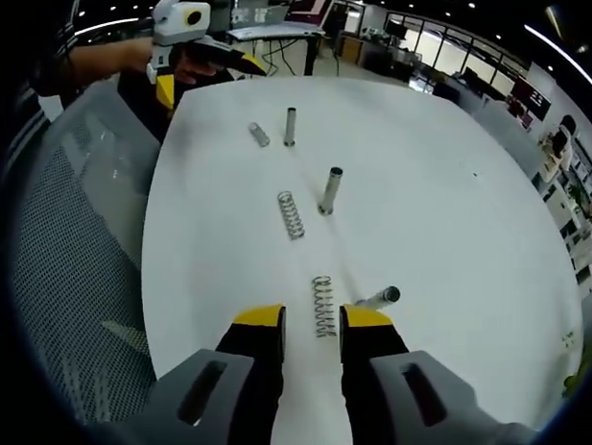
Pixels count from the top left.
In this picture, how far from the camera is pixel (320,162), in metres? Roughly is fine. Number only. 0.26
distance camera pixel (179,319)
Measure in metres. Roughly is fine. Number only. 0.14
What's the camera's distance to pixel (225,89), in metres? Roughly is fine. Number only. 0.42
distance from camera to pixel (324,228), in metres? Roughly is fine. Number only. 0.20
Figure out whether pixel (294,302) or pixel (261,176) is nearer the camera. pixel (294,302)
